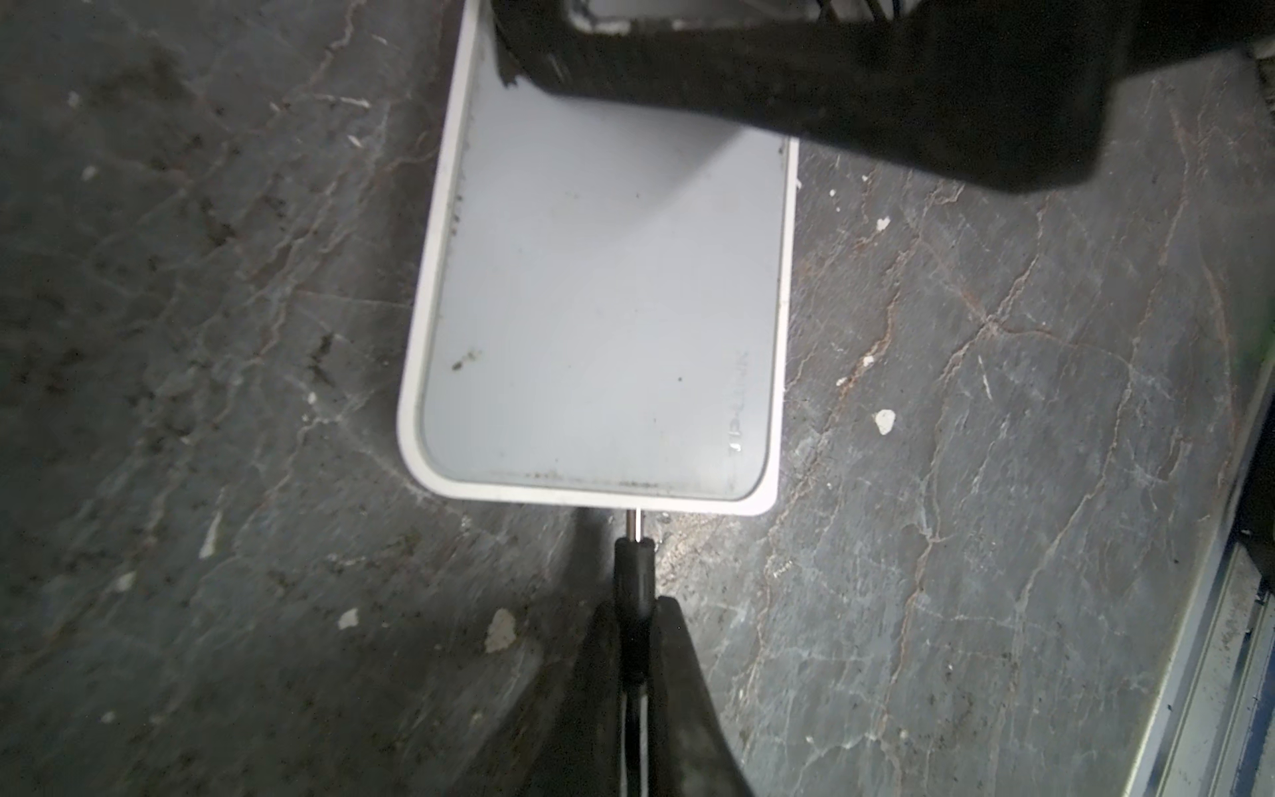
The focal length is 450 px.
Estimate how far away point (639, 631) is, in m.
0.084
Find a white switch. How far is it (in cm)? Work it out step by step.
Position in the image: (601, 310)
Edge pixels: (424, 245), (788, 306)
Span in pixels = √((788 − 424)² + (306 − 245)²) = 369 px
Physical span ≈ 7.2 cm
Depth = focal length × physical span / span in pixels = 450 × 7.2 / 369 = 8.8 cm
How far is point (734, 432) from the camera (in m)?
0.090
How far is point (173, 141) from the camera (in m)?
0.079
